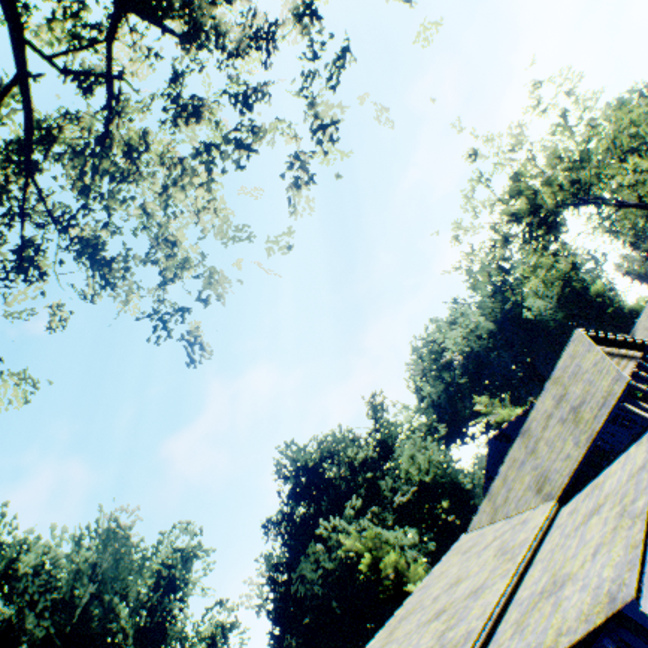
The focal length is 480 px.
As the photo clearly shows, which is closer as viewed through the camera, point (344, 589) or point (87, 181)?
point (87, 181)

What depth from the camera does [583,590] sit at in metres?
7.63

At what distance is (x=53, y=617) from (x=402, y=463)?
113ft

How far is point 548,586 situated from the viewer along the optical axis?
9.49m

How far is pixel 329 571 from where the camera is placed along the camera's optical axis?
46086 millimetres

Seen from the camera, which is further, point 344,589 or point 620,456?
point 344,589

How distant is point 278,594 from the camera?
178ft

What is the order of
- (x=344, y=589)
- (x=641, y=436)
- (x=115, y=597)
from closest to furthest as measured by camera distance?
(x=641, y=436) < (x=115, y=597) < (x=344, y=589)

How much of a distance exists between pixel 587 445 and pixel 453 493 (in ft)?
132

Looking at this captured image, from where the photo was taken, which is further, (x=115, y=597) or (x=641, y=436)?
(x=115, y=597)

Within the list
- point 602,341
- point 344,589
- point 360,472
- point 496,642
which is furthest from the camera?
point 360,472

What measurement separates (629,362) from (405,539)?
2959cm

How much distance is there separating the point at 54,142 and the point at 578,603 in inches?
484

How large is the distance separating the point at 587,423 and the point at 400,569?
28028 mm

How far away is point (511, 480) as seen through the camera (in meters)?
20.3

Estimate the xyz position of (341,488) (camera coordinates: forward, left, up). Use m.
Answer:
(53.32, -1.49, -17.99)

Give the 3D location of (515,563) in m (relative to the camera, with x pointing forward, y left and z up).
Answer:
(12.31, -4.51, -5.77)

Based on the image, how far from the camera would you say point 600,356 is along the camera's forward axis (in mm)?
16928

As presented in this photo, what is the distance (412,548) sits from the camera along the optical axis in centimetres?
4554

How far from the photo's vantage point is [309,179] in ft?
22.3

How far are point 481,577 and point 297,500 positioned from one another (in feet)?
148

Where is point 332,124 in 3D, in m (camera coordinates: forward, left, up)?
(6.45, -0.07, 2.71)

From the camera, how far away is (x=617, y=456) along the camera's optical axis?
14.7 m
